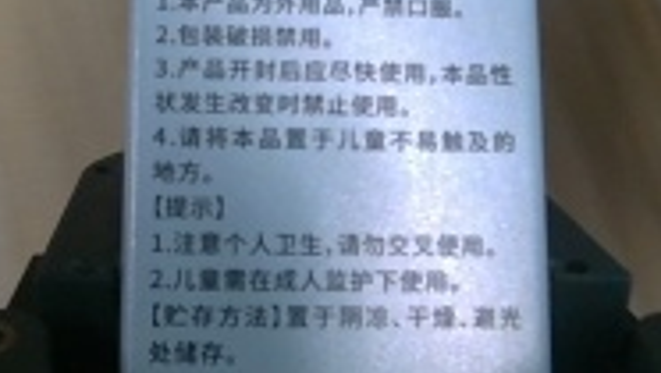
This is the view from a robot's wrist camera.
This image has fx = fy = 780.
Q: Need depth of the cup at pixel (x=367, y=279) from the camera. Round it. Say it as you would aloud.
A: no cup in view
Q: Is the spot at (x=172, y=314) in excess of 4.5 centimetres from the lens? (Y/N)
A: Y
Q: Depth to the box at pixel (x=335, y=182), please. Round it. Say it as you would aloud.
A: seven centimetres
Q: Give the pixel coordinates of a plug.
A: no plug visible
